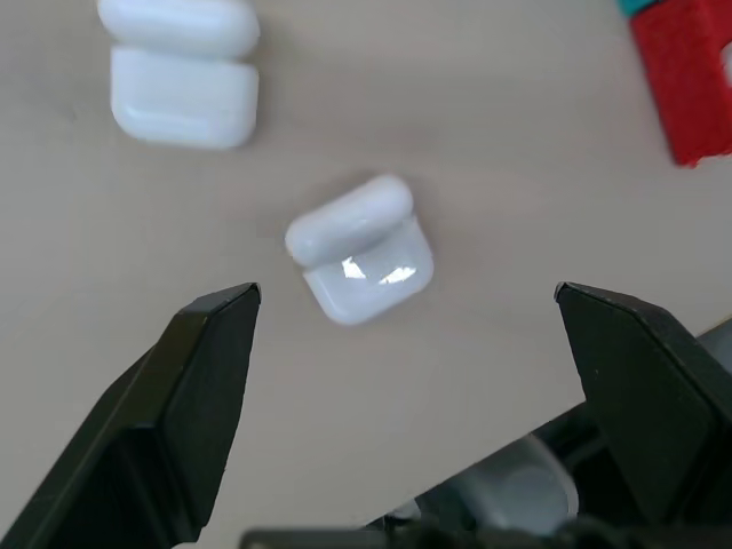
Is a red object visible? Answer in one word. Yes
Please tell me the depth of the white case at (361,247) as seen from the camera. Report lengths in meters. Reply in plain English. The white case at (361,247) lies at roughly 0.17 meters from the camera.
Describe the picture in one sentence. Two open white cases lie on a pale surface between dark gripper fingers, with a red object at the upper right and dark and grey items at the lower right.
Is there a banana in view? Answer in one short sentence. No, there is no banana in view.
As seen in the photo, which lies farther from the camera: point (383,296) or point (177,327)? Reply in plain English. Comparing point (383,296) with point (177,327), the object at greater depth is point (383,296).
